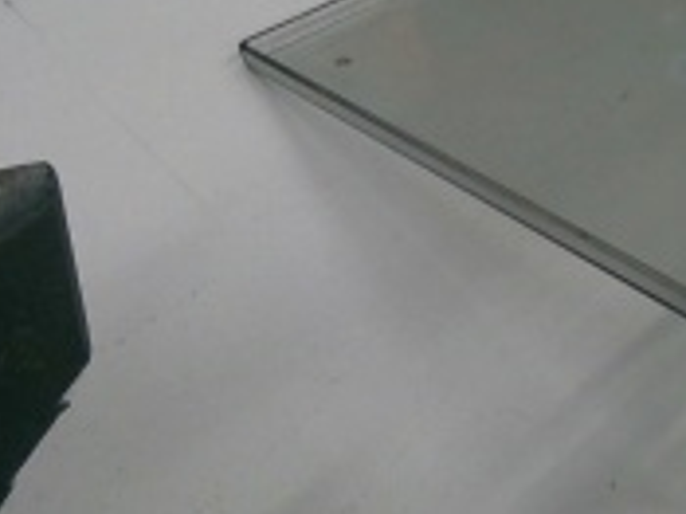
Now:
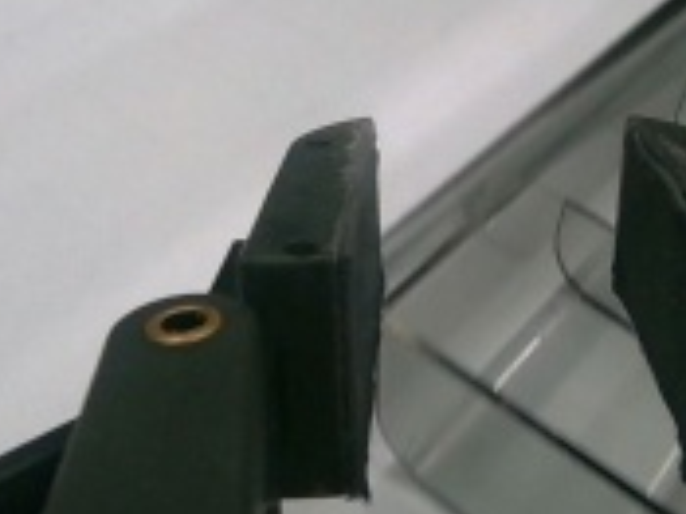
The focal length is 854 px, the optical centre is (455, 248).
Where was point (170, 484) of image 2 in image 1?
on the gripper
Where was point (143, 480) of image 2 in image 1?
on the gripper
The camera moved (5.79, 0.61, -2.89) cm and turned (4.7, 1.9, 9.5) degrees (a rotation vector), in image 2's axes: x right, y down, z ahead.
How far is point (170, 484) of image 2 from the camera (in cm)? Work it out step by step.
In image 1: it moves with the camera, so can't triangulate
Depth ≈ 5.9 cm
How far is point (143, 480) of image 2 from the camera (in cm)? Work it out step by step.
In image 1: it moves with the camera, so can't triangulate
Depth ≈ 5.9 cm
